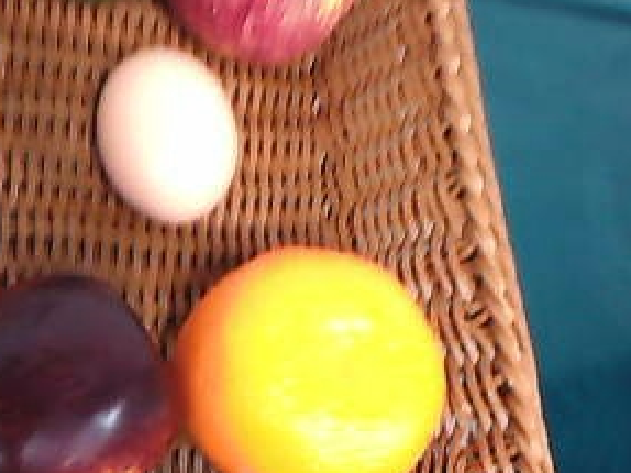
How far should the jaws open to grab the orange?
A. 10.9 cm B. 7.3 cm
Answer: B. 7.3 cm
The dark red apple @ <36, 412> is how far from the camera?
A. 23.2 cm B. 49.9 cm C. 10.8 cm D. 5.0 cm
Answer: A. 23.2 cm
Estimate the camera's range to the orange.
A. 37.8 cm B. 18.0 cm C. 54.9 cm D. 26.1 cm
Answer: D. 26.1 cm
